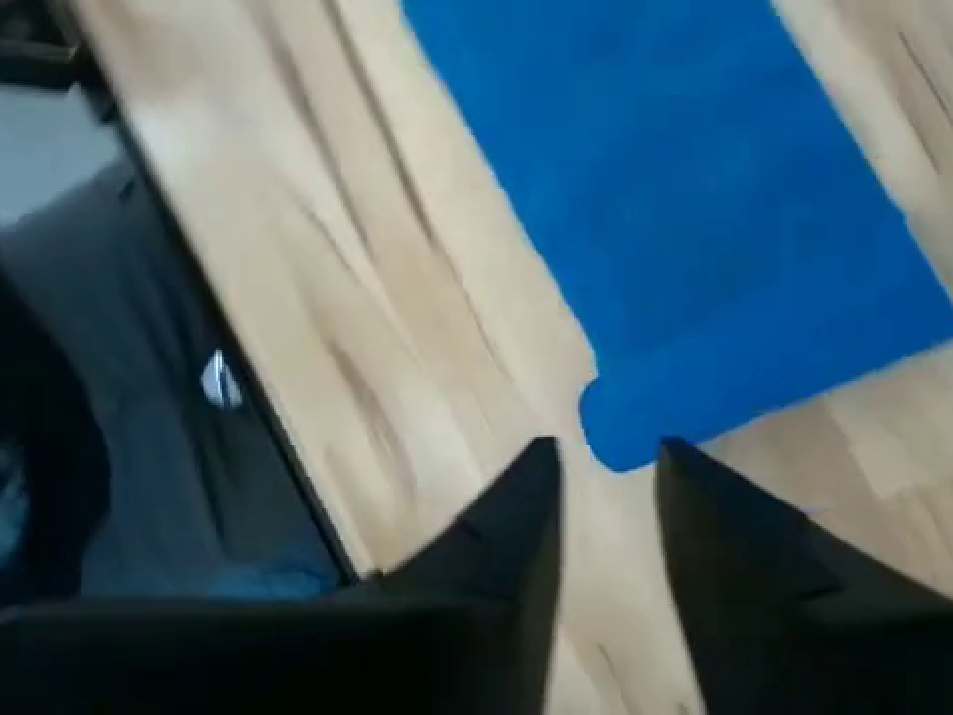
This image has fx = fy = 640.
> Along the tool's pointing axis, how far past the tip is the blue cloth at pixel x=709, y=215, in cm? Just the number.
9.8
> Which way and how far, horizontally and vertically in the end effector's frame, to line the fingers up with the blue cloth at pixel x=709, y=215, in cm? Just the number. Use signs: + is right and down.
3.5, -2.7
